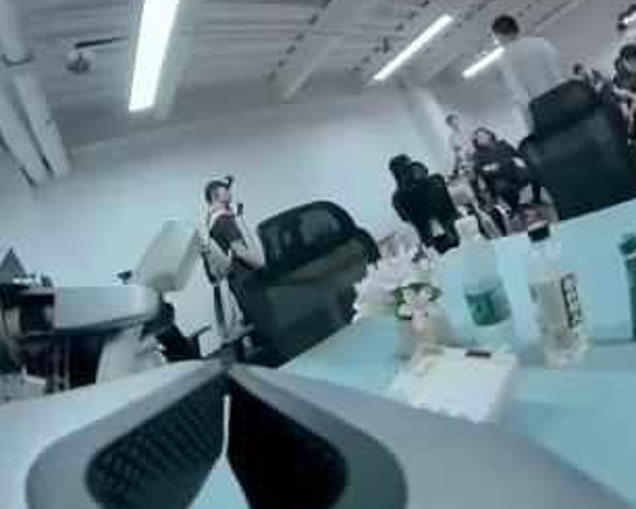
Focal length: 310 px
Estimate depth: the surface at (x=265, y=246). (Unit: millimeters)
approximately 914 mm
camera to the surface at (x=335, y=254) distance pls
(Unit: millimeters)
approximately 1020 mm
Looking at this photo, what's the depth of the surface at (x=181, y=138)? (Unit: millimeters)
approximately 2975 mm
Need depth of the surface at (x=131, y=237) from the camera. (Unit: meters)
approximately 2.650 m
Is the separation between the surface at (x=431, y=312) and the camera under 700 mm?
yes
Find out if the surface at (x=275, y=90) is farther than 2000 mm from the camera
yes
